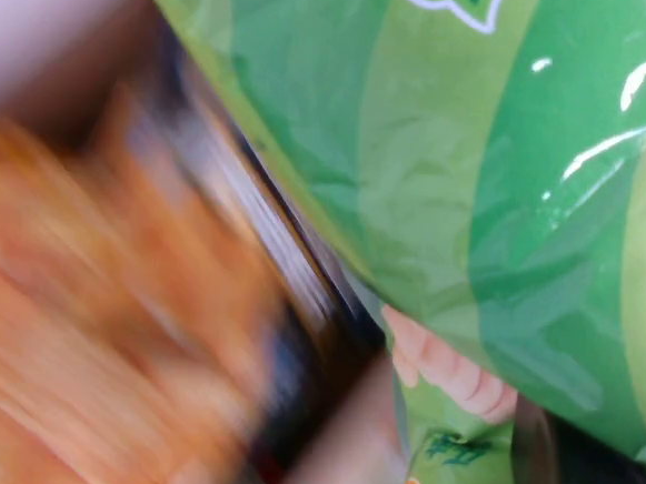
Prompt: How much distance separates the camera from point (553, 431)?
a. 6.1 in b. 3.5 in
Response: b. 3.5 in

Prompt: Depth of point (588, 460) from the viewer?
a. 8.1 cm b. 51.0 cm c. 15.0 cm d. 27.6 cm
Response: a. 8.1 cm

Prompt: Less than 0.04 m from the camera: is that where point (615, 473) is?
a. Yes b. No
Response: b. No

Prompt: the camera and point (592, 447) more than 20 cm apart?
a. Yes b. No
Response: b. No

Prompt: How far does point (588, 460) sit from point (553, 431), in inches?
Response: 0.3 in

